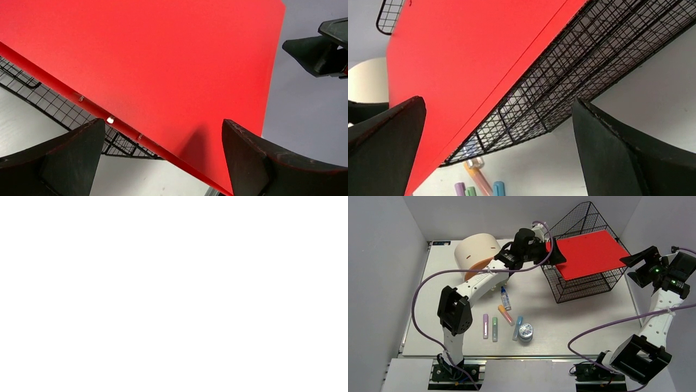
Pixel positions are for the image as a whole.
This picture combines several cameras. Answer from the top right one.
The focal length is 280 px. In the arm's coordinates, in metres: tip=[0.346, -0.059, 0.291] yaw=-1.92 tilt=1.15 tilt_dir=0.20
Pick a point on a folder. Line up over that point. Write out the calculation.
Folder: pixel (488, 19)
Where the gripper would land: (681, 88)
Error right in the image ≈ -0.042 m
Error up in the image ≈ 0.054 m
Image right, in the arm's axes = (cos(yaw), sin(yaw)) = (cos(-1.92), sin(-1.92)) = (-0.342, -0.940)
Image up, in the arm's axes = (-sin(yaw), cos(yaw)) = (0.940, -0.342)
Move = error right * image right + error up * image up = -0.042 * (-0.342, -0.940) + 0.054 * (0.940, -0.342) = (0.065, 0.021) m
New position = tip + move = (0.346, -0.059) + (0.065, 0.021) = (0.411, -0.038) m
Length of the move = sqrt(0.065^2 + 0.021^2) = 0.068 m
Lined up to begin with (within 0.02 m)? 0.068 >= 0.02, so no
